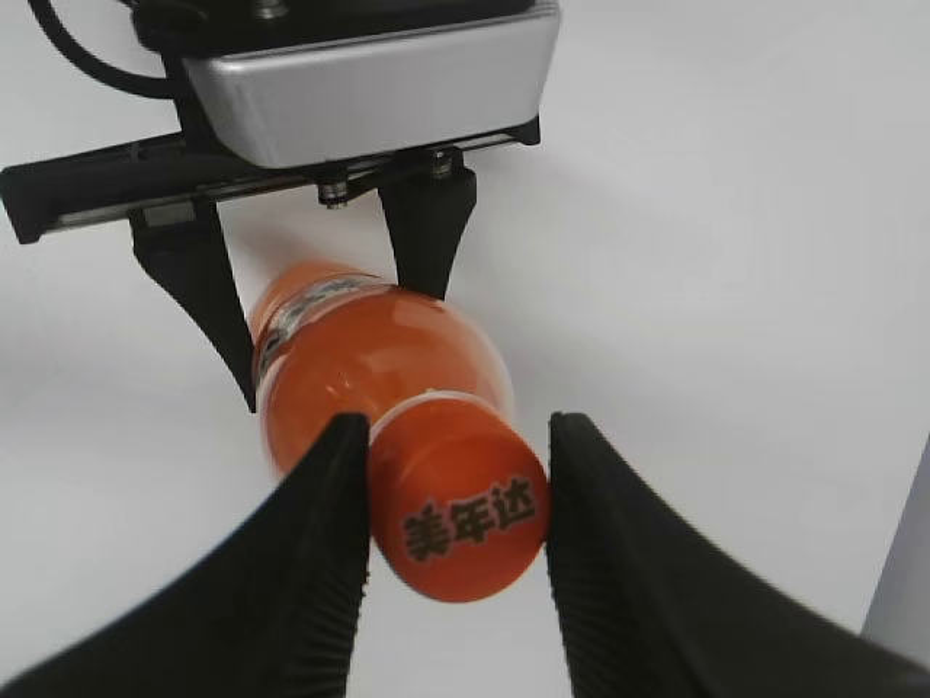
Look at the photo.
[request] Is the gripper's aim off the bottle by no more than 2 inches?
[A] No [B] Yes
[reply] [B] Yes
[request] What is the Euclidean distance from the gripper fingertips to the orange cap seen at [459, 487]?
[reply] 0.4 inches
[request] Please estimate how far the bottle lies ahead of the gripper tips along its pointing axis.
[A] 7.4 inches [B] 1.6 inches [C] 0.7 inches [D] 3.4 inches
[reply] [B] 1.6 inches
